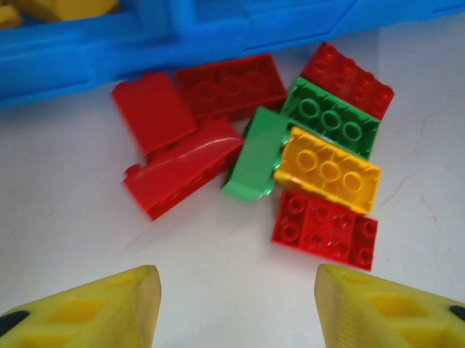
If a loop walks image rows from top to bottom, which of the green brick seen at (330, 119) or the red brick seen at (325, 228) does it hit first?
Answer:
The green brick
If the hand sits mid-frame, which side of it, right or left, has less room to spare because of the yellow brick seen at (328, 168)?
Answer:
Right
